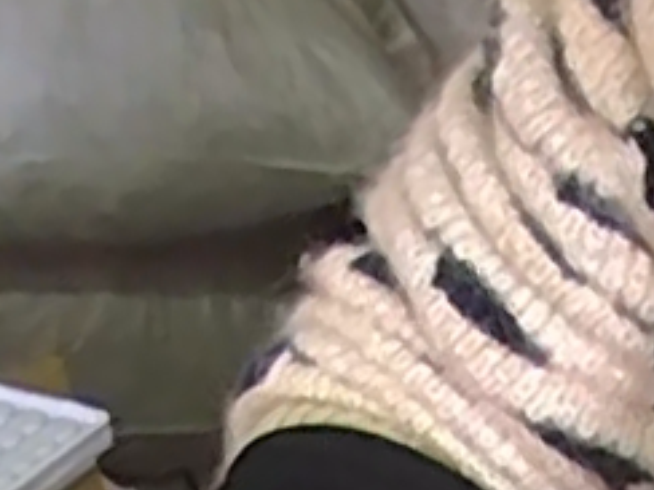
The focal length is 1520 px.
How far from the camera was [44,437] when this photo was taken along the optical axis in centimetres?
53.9

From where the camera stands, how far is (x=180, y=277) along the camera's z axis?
143.9cm

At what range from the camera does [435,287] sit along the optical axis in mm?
319

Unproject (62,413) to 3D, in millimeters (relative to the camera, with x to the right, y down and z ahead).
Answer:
(-97, 62, 554)

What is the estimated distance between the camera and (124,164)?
50.63 inches

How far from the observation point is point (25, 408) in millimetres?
561

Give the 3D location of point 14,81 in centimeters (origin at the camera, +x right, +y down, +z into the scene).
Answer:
(-26.5, -13.8, 128.1)

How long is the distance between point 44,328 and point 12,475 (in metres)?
0.934

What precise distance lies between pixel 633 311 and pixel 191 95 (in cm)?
100.6

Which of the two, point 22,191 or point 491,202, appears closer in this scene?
point 491,202

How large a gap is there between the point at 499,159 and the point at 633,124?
0.136ft

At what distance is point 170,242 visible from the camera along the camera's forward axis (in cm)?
138.4

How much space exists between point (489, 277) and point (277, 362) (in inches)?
2.80

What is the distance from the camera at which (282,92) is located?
1.284m

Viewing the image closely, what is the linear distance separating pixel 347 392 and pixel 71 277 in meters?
1.084

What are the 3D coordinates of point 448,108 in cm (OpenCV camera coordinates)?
(2.7, -3.0, 34.1)

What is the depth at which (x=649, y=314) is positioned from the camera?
287 millimetres

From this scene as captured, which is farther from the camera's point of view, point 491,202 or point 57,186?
point 57,186

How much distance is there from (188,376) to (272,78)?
0.399m

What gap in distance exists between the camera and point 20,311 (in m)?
1.408
